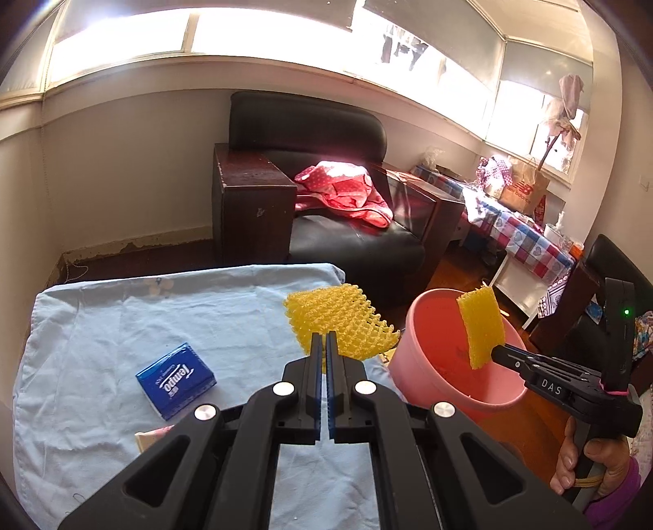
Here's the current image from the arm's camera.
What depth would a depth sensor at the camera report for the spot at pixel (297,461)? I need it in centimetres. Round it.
Approximately 19 cm.
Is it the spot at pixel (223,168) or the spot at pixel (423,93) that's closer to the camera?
The spot at pixel (223,168).
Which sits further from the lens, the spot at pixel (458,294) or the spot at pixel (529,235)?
The spot at pixel (529,235).
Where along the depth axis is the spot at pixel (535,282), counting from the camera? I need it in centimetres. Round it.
Approximately 109 cm.
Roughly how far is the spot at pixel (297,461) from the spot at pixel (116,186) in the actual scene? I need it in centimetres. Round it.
Approximately 131 cm.
